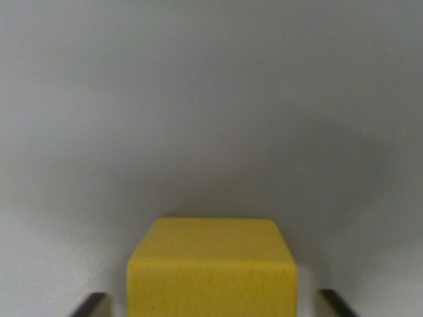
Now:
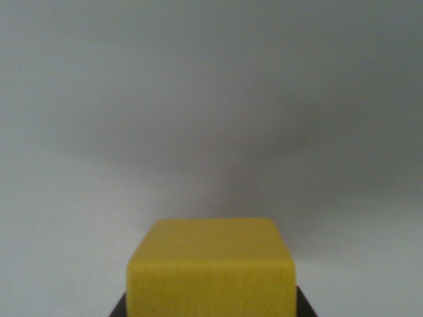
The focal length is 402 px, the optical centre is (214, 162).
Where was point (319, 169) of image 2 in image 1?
[340, 138]
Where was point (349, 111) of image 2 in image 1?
[380, 63]
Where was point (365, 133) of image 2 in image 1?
[398, 91]
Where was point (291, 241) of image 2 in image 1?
[304, 230]
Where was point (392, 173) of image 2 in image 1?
out of view
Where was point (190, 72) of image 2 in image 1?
[177, 13]
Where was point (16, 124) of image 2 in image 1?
out of view
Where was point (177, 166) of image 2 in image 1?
[160, 134]
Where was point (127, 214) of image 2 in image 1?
[99, 196]
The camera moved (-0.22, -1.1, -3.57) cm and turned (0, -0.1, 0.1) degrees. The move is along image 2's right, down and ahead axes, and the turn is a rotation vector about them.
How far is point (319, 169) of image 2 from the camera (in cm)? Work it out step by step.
In image 1: (340, 138)
Lens distortion: small
Without the rotation = (340, 138) rotated by (0, 0.1, -0.1) degrees = (341, 138)
Parallax in y = 138 − 169 = -31 px
Pixels from centre = 138 − 162 = -24 px
Depth = (focal length × move down − pixels from centre × move ahead) ÷ parallax = (402 × (-1.1) − (-24) × (-3.57)) ÷ (-31) = (-442.2 − 85.68) ÷ (-31) = -527.88 ÷ (-31) = 17.0 cm
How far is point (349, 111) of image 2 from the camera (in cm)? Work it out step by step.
In image 1: (380, 63)
Lens distortion: small
Without the rotation = (380, 63) rotated by (0, 0.1, -0.1) degrees = (381, 63)
Parallax in y = 63 − 111 = -48 px
Pixels from centre = 63 − 162 = -99 px
Depth = (focal length × move down − pixels from centre × move ahead) ÷ parallax = (402 × (-1.1) − (-99) × (-3.57)) ÷ (-48) = (-442.2 − 353.43) ÷ (-48) = -795.63 ÷ (-48) = 16.6 cm
